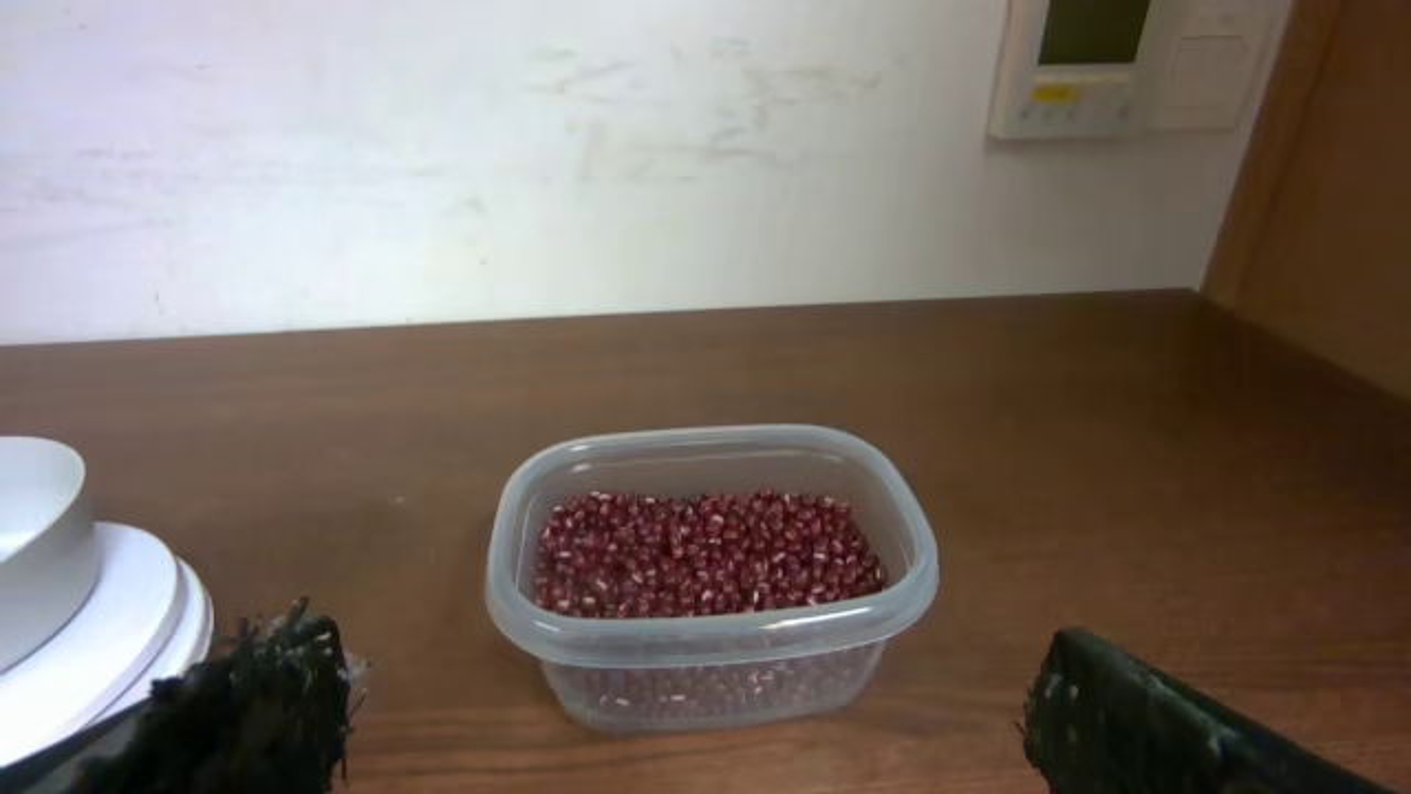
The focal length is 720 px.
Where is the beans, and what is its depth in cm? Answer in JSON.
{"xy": [706, 552], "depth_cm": 29.4}
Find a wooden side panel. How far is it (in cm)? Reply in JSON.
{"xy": [1337, 199], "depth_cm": 56.1}
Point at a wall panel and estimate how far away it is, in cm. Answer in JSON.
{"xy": [1103, 67], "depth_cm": 56.1}
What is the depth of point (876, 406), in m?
0.49
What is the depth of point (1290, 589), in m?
0.34
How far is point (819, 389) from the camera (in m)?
0.51
